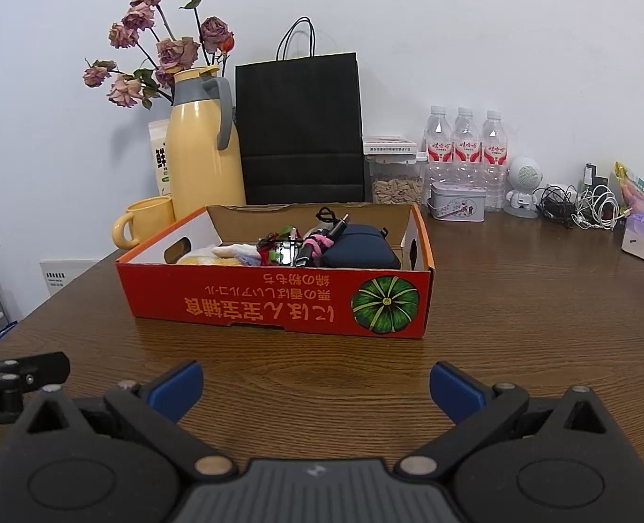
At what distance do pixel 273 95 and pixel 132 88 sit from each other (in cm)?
29.0

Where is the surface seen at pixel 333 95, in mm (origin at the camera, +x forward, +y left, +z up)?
(617, -23, 320)

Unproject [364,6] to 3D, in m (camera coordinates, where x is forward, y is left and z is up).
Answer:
(0.622, -0.096, 0.571)

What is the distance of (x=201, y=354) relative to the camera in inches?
11.99

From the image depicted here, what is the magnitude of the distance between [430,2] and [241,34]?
0.439 m

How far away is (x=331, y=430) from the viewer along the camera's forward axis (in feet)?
0.725

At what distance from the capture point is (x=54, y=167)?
0.894 meters

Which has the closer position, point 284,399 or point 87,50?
point 284,399

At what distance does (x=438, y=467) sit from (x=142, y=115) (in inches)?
39.32

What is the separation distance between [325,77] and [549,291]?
1.747 feet

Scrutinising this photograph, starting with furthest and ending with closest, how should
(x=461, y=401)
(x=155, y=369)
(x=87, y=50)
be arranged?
(x=87, y=50), (x=155, y=369), (x=461, y=401)

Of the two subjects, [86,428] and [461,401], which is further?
[461,401]

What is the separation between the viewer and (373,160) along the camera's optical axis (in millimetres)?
637

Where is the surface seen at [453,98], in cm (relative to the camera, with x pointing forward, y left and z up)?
(67.8, -29.3, 36.7)

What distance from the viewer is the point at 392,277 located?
0.948ft

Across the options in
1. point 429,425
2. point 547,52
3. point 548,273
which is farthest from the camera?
point 547,52

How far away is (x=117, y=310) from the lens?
0.391 meters

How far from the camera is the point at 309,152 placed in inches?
26.47

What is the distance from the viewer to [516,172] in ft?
2.167

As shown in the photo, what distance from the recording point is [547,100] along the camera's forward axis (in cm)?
62.9

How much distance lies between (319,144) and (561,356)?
55.8cm

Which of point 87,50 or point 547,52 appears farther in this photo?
point 87,50

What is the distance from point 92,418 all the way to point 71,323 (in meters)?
0.399
